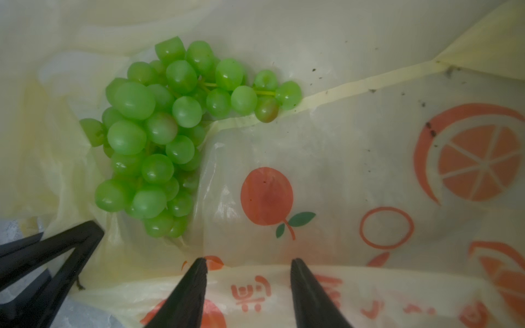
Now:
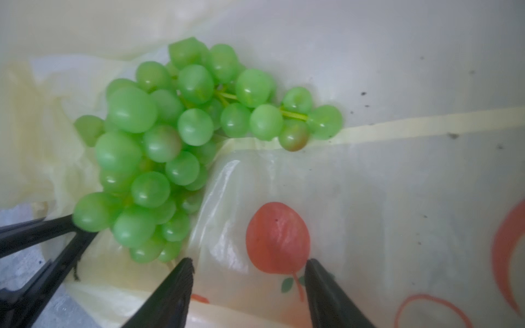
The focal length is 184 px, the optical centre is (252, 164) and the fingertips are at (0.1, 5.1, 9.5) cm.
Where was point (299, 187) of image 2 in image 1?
[277, 151]
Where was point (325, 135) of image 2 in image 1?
[291, 105]
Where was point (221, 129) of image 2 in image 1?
[206, 113]
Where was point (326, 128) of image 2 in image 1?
[290, 99]
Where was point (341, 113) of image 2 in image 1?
[300, 86]
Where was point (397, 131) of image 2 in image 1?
[340, 93]
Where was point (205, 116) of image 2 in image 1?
[194, 101]
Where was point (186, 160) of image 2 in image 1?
[182, 142]
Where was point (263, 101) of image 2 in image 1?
[239, 84]
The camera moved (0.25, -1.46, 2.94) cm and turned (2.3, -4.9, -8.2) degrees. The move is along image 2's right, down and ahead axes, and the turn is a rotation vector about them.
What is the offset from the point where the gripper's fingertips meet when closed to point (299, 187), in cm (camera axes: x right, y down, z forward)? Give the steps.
Same point in image 1: (277, 151)
Lens distortion: small, but non-square pixels can throw off triangulation
Estimated depth ≈ 12.2 cm
Right of the camera = (x - centre x) · depth / focal length = (299 - 252) · 12.2 / 184 = 3.1 cm
Down from the camera = (y - centre y) · depth / focal length = (187 - 164) · 12.2 / 184 = 1.5 cm
Offset = (right, down, depth) - fingertips = (3.1, 1.5, 12.2) - (0.1, 5.1, 9.5) = (3.0, -3.6, 2.7) cm
Between the fingers? no
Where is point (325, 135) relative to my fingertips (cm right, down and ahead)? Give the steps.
Same point in image 1: (291, 105)
Lens distortion: small, but non-square pixels can throw off triangulation
Estimated depth ≈ 10.8 cm
Right of the camera ≈ 4.3 cm
Down from the camera ≈ -1.5 cm
Offset = (right, down, depth) - fingertips = (4.3, -1.5, 10.8) - (0.1, 5.1, 9.5) = (4.2, -6.6, 1.3) cm
Between the fingers? no
